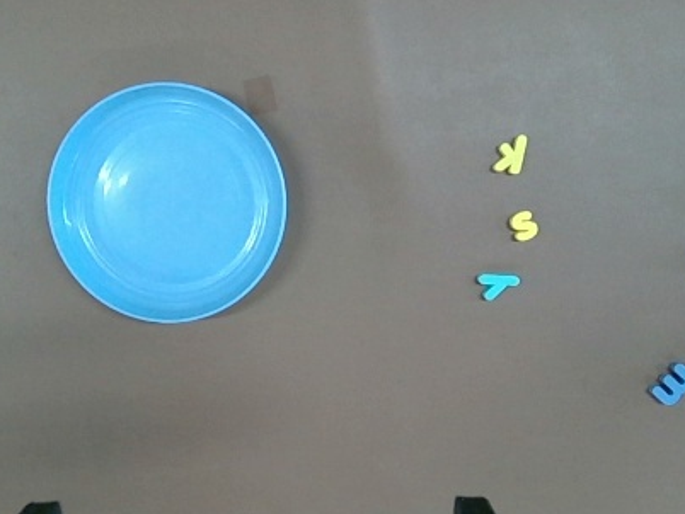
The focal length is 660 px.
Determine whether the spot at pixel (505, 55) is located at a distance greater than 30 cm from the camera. yes
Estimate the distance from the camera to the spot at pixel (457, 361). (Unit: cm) approximately 58.9 cm
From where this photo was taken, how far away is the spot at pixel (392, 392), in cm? approximately 58.9 cm
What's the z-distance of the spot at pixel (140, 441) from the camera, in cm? approximately 58.1 cm
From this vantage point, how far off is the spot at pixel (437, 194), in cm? approximately 57.4 cm
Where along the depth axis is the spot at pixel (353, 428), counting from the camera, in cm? approximately 59.0 cm
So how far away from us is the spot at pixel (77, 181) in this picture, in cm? approximately 53.9 cm
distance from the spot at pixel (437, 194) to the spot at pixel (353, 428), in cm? approximately 21.9 cm
